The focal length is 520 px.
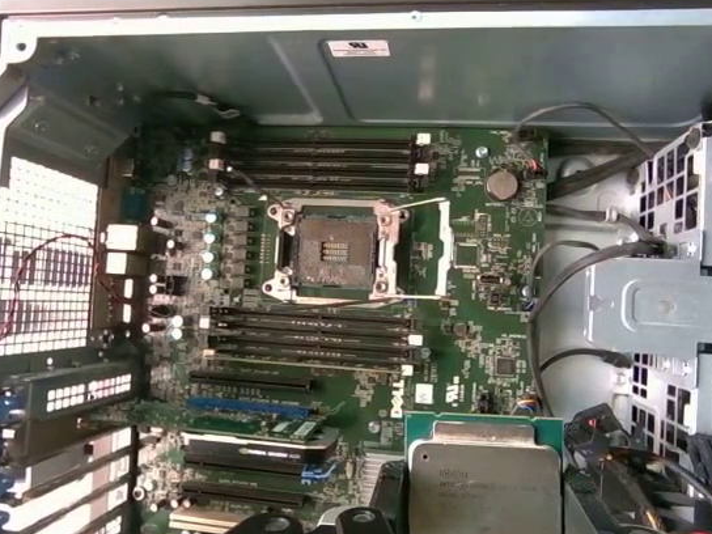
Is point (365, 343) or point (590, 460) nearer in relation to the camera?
point (590, 460)

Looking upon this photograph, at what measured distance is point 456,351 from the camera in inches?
13.78

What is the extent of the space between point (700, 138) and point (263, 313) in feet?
0.931

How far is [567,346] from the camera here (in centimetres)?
34.8

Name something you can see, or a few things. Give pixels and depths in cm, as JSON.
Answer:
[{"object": "metal drive cage", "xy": [693, 300], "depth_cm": 25.5}, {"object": "cpu", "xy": [483, 501], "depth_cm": 14.4}]

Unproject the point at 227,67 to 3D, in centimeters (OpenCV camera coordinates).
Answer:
(-7.4, -11.4, 30.1)

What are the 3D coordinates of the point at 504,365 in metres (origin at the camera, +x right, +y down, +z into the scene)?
(0.099, 0.066, 0.344)

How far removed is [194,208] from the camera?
388 mm

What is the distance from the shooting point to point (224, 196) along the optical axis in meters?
0.383

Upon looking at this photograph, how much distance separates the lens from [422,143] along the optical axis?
0.348 m

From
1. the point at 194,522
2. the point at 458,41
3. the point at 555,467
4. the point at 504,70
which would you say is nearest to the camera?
the point at 555,467

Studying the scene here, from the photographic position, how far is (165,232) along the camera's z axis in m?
0.391

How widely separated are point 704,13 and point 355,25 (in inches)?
5.53

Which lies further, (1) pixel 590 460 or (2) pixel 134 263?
(2) pixel 134 263

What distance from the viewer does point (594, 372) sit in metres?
0.346

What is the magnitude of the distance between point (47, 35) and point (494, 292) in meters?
0.287

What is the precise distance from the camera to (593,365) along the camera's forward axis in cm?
34.6

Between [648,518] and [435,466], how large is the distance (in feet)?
0.564
